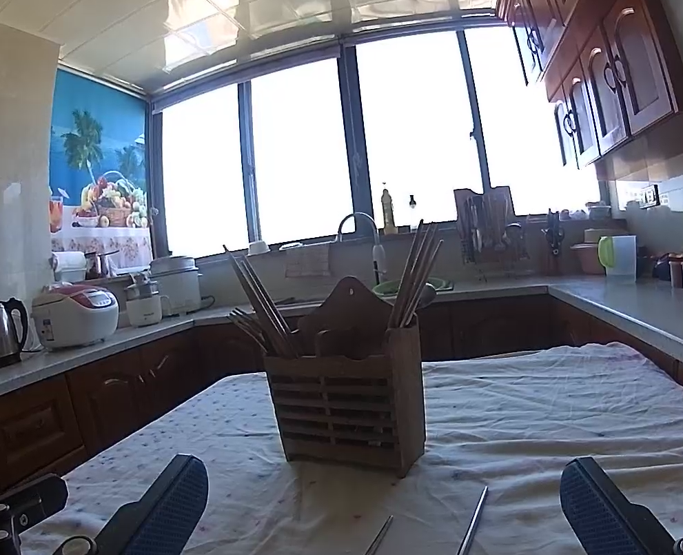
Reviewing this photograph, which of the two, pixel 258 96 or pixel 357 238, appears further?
pixel 258 96

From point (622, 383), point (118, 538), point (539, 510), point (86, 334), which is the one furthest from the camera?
point (86, 334)

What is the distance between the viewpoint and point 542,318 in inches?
54.09

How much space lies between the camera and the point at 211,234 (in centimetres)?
254.2

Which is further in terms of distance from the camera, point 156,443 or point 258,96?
point 258,96

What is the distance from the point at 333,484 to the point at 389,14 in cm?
242.8

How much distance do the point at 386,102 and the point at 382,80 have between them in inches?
5.78

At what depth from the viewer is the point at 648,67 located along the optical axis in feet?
2.68

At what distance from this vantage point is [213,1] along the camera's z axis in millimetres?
1710

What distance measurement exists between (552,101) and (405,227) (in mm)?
1013

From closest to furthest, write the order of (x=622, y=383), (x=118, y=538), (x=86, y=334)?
(x=118, y=538), (x=622, y=383), (x=86, y=334)

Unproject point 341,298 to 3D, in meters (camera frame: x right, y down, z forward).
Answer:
(0.000, 0.023, 0.450)

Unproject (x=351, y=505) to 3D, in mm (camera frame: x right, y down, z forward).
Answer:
(5, 190, 319)

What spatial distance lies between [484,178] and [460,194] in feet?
1.06

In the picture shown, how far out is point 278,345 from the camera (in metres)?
0.42

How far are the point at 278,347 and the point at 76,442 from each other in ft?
3.43

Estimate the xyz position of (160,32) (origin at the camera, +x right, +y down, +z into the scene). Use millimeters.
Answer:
(-988, -1343, 1868)

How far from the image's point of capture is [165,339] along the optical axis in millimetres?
1555

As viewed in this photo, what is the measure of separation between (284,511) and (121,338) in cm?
136.4

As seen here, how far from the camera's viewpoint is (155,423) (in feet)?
1.92

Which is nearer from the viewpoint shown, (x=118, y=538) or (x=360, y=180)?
(x=118, y=538)

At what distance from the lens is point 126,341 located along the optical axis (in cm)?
133.8

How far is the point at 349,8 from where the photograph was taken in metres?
2.00
